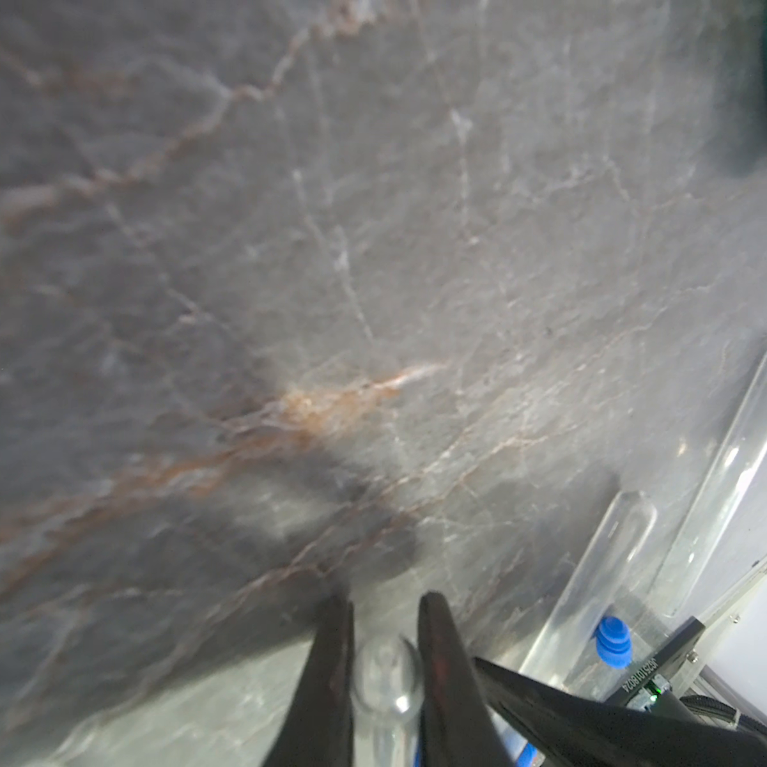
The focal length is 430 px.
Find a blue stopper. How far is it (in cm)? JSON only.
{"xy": [614, 645], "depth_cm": 20.4}
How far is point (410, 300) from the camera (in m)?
0.069
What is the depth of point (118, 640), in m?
0.068
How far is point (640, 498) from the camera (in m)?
0.154
